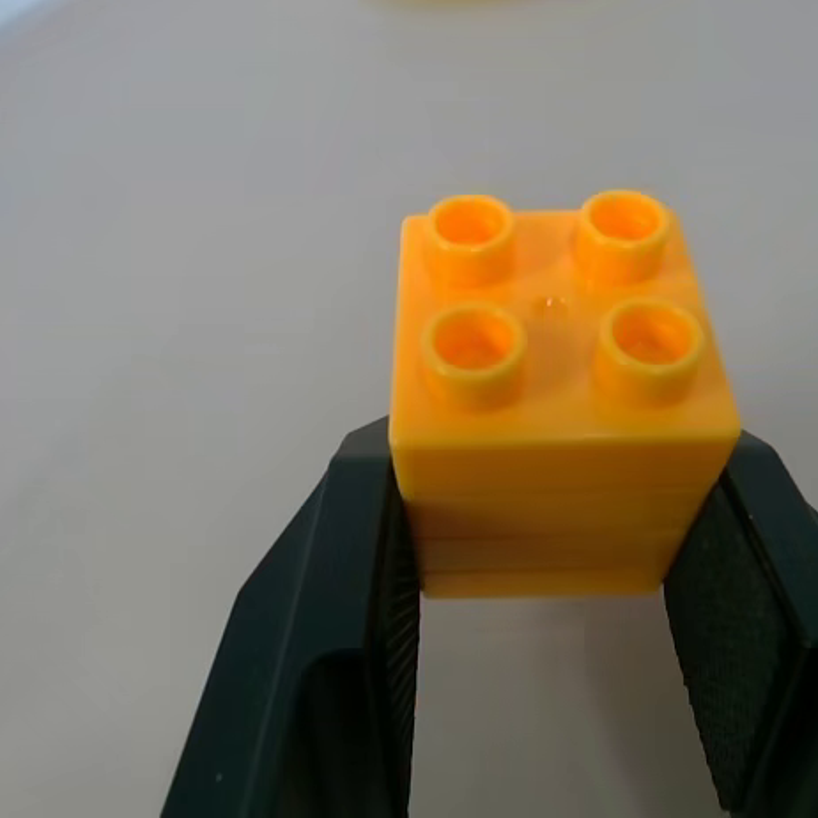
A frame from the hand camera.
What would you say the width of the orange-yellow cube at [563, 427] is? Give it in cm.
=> 3.3 centimetres
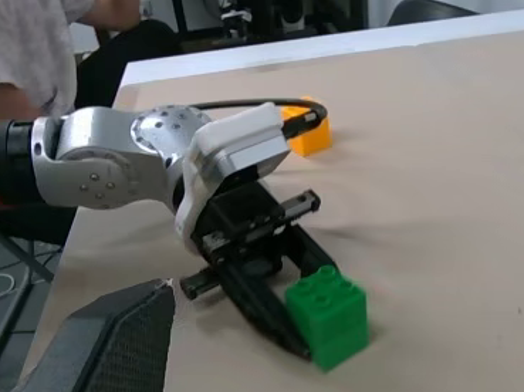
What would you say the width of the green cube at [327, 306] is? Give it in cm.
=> 3.8 centimetres
